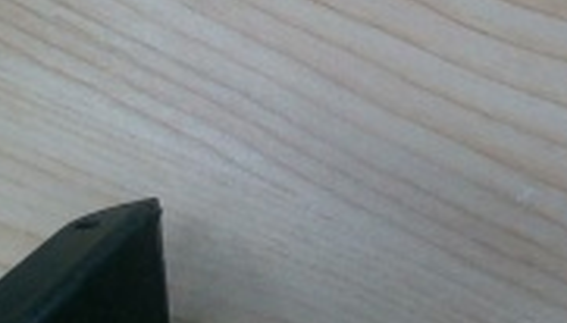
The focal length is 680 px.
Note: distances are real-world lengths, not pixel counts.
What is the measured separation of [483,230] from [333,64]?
0.139ft

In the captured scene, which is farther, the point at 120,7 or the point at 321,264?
the point at 120,7

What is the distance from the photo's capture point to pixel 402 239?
0.354ft

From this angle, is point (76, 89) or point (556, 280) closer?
point (556, 280)

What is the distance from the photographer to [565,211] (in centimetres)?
10.7

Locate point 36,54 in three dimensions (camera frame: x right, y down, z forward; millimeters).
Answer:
(-46, -20, 138)

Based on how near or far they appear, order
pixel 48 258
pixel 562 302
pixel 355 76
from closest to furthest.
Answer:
pixel 48 258 < pixel 562 302 < pixel 355 76

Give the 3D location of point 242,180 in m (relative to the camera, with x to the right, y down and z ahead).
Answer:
(-0.006, 0.003, 0.118)

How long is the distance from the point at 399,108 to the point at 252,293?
1.65 inches

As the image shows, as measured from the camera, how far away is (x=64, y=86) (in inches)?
5.23

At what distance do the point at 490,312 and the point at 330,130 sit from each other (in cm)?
4.2

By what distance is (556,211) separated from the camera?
0.107m

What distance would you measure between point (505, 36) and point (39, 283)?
0.094m

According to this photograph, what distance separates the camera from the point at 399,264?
10.6 cm

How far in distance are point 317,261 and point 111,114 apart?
0.048 metres

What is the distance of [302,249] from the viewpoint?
110 millimetres

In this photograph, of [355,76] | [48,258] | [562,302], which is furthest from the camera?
[355,76]

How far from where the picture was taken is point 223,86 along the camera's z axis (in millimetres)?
128

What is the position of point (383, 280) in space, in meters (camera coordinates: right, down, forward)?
(0.016, 0.019, 0.105)

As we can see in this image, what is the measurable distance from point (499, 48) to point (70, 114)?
0.260 feet

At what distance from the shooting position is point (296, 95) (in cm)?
12.5

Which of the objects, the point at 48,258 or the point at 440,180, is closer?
the point at 48,258

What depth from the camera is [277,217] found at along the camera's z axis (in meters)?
0.113
